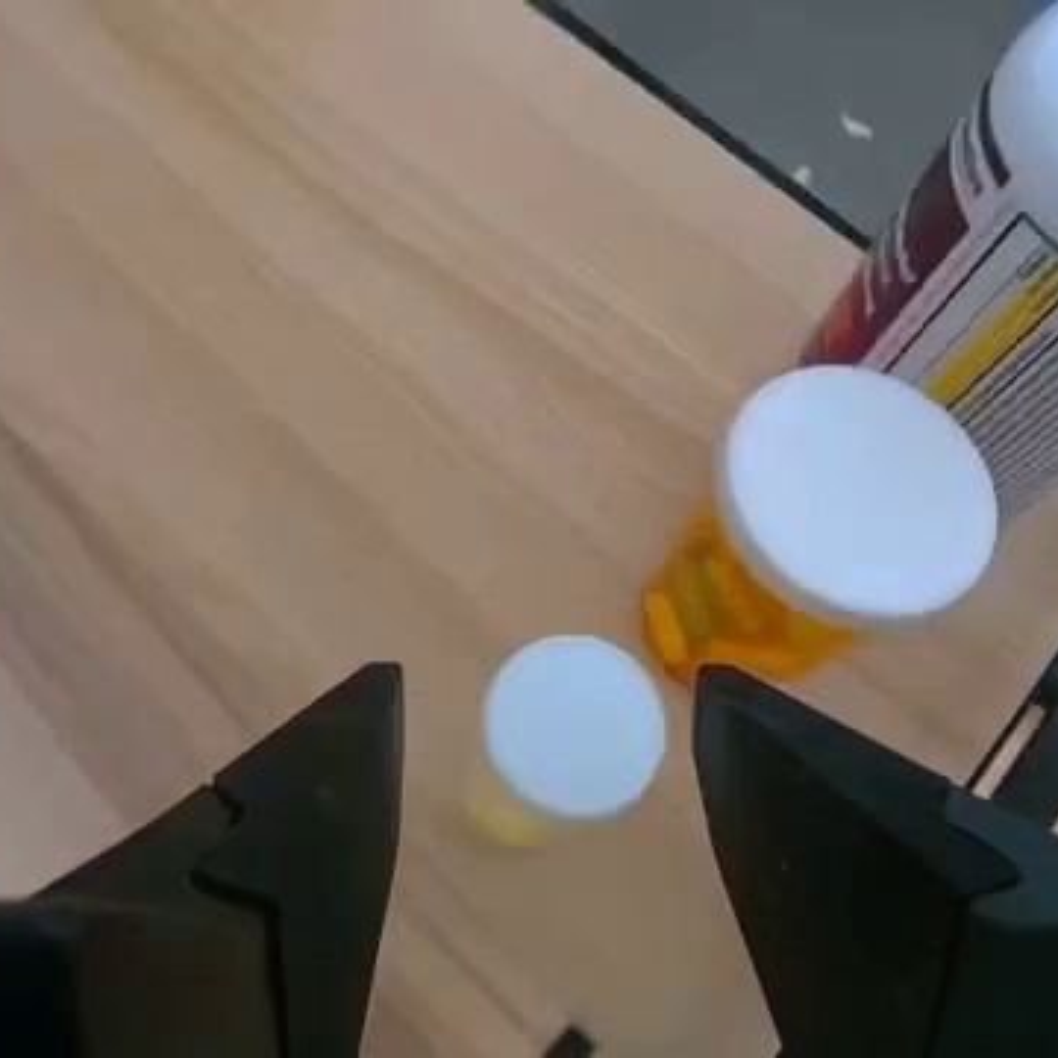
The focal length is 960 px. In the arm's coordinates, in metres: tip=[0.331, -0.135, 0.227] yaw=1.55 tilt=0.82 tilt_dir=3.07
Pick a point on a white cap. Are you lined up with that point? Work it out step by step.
White cap: at (859, 498)
Spot straight below the gripper: (498, 828)
Offset right in the picture ≈ 0.053 m
Offset up in the picture ≈ 0.041 m
Picture right, in the arm's axes = (cos(yaw), sin(yaw)) = (cos(1.55), sin(1.55)) = (0.021, 1.000)
Picture up, in the arm's axes = (-sin(yaw), cos(yaw)) = (-1.000, 0.021)
Move = offset right × picture right + offset up × picture up = 0.053 × (0.021, 1.000) + 0.041 × (-1.000, 0.021) = (-0.040, 0.054) m
Target = tip + move = (0.331, -0.135) + (-0.040, 0.054) = (0.291, -0.081) m
Length of the move = √((-0.040)² + 0.054²) = 0.067 m
Lined up (within 0.02 m)? 0.067 ≥ 0.02, so no
